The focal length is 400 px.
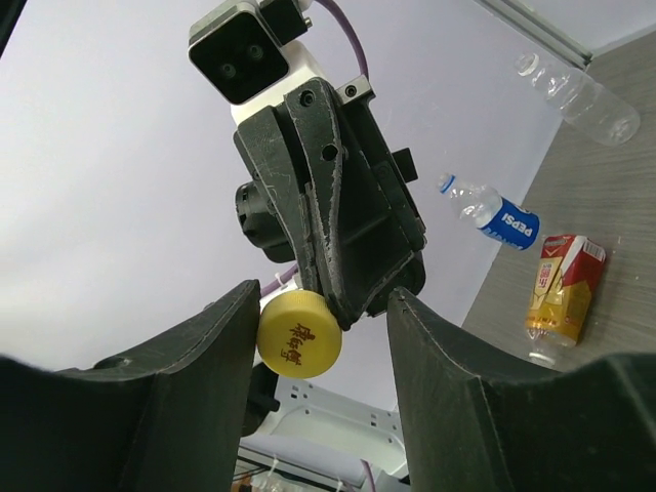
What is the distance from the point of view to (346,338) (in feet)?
2.672

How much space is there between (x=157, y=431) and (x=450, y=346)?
0.195 ft

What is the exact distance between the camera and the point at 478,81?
0.796 meters

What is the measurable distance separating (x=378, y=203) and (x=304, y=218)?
0.049 metres

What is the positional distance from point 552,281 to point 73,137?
790mm

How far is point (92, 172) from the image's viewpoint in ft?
2.293

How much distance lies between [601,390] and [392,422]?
49.6 cm

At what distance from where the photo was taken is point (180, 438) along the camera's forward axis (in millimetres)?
71

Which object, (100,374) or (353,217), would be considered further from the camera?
(353,217)

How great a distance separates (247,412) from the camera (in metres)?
0.426

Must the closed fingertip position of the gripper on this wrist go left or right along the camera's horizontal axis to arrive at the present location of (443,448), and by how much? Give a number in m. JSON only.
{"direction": "right", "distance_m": 0.025}

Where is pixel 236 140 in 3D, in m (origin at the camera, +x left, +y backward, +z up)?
(0.050, -0.214, 0.056)

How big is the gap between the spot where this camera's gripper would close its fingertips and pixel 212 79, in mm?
139

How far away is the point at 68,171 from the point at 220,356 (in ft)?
2.464

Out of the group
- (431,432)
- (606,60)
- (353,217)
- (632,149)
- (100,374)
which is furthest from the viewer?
(606,60)

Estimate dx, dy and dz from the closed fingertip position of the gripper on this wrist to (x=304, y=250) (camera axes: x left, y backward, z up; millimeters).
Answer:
(7, -7, 16)

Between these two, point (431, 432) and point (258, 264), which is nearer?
point (431, 432)

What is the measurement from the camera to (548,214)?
686mm

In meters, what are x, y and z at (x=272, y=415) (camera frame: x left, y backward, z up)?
(0.063, -0.438, -0.186)

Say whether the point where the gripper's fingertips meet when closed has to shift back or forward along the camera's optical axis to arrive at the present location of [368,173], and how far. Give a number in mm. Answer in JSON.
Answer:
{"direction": "forward", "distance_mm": 49}

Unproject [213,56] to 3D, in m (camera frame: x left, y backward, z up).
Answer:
(0.060, -0.206, 0.097)

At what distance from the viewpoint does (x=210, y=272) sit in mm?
750

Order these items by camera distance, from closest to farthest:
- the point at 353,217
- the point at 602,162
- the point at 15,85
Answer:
the point at 353,217 < the point at 602,162 < the point at 15,85

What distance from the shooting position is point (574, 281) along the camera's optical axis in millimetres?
507

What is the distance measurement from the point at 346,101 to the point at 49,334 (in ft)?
2.500

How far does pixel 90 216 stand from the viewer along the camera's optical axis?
706mm

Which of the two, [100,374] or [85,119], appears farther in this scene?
[85,119]
